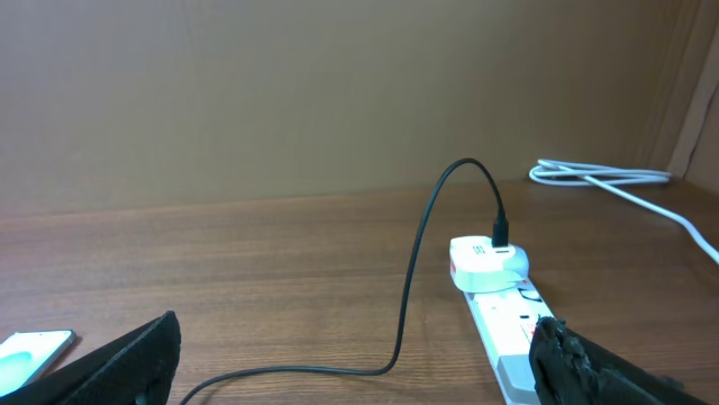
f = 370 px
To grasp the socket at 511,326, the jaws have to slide right.
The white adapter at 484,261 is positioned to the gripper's right.
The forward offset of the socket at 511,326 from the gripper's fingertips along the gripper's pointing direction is 16 cm.
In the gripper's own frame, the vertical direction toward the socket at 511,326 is down.
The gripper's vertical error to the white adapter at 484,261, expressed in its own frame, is 12 cm down.
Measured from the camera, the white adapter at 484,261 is 33 cm away.
